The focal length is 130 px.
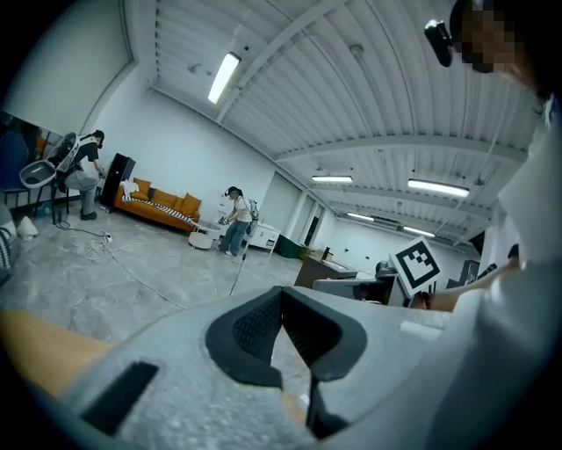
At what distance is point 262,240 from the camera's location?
12.902ft

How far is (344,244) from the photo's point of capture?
5238 millimetres

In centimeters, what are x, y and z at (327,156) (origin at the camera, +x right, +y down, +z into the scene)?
(111.0, -160.6, 298.3)

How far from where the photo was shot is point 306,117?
6.749ft

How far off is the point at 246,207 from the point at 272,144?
212.7cm

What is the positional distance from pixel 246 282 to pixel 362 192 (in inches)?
153.77

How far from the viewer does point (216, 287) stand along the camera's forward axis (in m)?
1.41

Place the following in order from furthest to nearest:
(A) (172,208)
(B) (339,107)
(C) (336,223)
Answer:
(C) (336,223) → (A) (172,208) → (B) (339,107)

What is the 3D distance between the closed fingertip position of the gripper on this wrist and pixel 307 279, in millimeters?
1543

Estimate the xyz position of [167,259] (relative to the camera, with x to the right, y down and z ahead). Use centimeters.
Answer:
(-152.8, 51.5, 140.9)

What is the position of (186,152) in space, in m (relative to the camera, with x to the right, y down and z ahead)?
(-2.269, -1.638, 2.552)

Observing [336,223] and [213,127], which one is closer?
[213,127]

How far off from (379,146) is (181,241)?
3.87 meters

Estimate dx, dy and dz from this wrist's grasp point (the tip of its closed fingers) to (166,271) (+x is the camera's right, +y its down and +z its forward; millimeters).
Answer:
(-1352, 529, 1092)

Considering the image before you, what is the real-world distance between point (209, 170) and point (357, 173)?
383.0 centimetres

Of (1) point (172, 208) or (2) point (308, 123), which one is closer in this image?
(2) point (308, 123)

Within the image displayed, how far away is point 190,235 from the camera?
7.338ft

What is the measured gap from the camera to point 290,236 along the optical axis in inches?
204.68

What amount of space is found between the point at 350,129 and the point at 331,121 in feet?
1.21

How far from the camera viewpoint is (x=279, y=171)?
14.188ft

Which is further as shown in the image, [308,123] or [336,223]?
[336,223]

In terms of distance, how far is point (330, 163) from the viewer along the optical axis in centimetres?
321.8

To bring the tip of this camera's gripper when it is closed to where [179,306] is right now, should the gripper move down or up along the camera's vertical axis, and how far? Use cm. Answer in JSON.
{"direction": "down", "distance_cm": 69.5}

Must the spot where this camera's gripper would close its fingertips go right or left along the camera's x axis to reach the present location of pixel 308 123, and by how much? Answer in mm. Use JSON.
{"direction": "right", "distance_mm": 505}

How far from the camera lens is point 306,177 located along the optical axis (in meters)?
4.75

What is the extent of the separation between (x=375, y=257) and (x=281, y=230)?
12.624 feet

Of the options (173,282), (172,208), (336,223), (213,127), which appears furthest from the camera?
(336,223)
